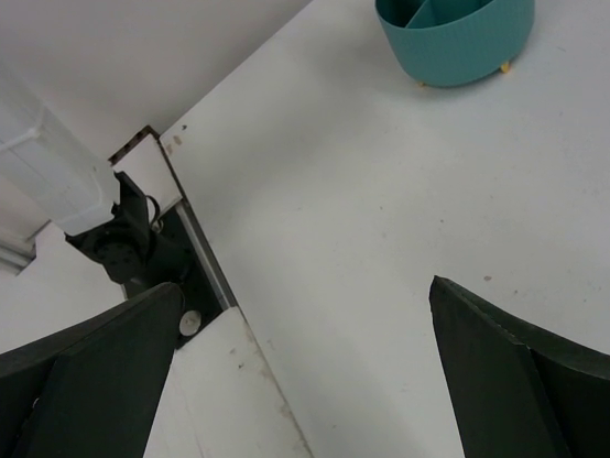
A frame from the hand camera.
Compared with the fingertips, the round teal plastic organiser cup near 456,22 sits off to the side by 12.7 centimetres to the right.
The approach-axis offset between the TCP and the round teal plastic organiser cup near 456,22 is 30.7 centimetres.
